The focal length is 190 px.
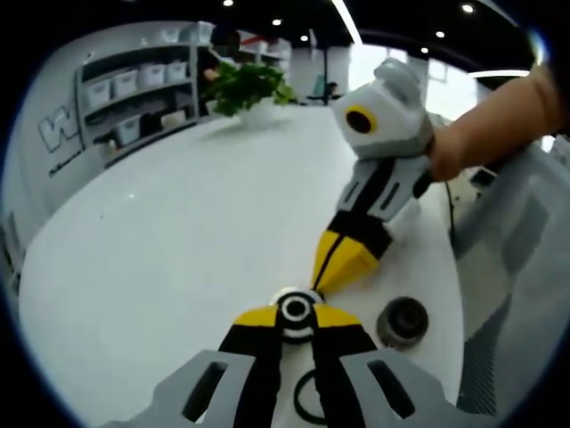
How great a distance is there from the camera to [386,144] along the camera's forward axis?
0.430ft

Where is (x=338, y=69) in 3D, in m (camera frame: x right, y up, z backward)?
(1.174, 3.712, -3.498)

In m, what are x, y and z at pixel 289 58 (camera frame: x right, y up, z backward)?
(-0.055, 3.604, -3.119)

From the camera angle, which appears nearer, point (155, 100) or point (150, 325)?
point (150, 325)

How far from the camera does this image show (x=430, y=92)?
2854 millimetres

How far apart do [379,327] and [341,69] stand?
5.19m

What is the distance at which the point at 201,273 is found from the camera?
16.8 cm

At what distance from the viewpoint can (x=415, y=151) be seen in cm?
11.7

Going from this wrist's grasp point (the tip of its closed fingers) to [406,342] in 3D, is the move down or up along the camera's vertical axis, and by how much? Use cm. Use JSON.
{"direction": "down", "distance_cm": 2.9}

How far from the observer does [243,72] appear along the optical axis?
0.53 m

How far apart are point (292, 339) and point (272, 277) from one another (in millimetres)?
66

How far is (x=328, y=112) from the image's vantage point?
3.589 feet

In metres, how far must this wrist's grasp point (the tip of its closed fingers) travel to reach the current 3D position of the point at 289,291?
0.02

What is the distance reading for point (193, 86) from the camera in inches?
59.55

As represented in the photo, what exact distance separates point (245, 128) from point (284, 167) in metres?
0.47

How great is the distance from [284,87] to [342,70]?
445.6cm

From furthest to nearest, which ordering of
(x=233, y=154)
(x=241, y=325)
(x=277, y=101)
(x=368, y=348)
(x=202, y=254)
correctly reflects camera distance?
(x=277, y=101) → (x=233, y=154) → (x=202, y=254) → (x=241, y=325) → (x=368, y=348)

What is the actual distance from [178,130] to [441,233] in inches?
108.58

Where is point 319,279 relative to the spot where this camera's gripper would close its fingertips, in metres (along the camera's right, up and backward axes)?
(0.018, 0.011, -0.027)

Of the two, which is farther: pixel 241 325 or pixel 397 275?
pixel 397 275

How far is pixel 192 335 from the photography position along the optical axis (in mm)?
117

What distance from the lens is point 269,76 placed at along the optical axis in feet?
1.80

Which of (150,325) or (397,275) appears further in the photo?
(397,275)

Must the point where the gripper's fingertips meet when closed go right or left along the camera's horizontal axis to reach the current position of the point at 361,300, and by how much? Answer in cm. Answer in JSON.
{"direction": "right", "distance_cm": 5.6}

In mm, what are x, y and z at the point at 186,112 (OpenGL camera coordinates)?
(-1429, 1449, -1996)

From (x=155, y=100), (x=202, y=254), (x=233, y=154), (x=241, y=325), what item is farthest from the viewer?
(x=155, y=100)

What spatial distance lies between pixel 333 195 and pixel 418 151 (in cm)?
16.2
